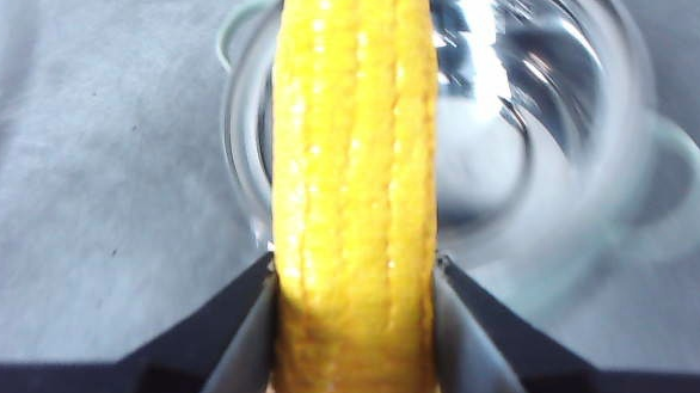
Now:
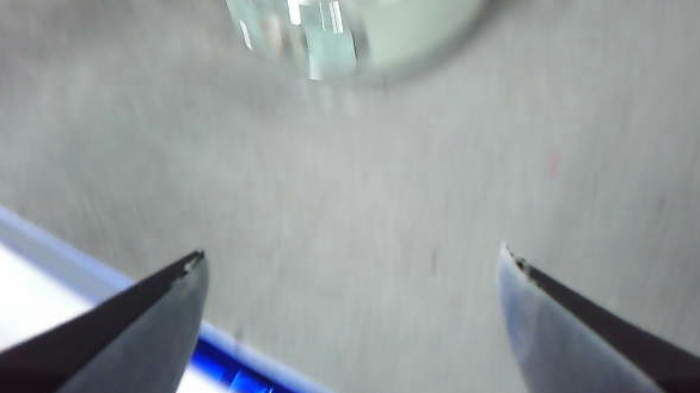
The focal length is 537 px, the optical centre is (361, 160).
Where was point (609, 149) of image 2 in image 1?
out of view
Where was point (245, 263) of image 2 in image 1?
out of view
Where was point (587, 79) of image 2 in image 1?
out of view
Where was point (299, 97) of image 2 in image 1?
hidden
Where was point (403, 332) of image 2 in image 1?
out of view
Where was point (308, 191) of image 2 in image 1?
out of view
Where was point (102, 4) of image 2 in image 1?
[155, 193]
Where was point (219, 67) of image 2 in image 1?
hidden
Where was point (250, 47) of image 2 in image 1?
hidden
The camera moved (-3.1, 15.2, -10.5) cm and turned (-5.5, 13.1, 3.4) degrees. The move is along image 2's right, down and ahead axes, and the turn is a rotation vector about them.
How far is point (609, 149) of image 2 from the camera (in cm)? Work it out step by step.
In image 1: out of view, so can't triangulate
Depth by eye ≈ 45.0 cm
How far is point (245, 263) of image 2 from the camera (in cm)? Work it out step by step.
In image 1: out of view, so can't triangulate
Depth by eye ≈ 43.3 cm
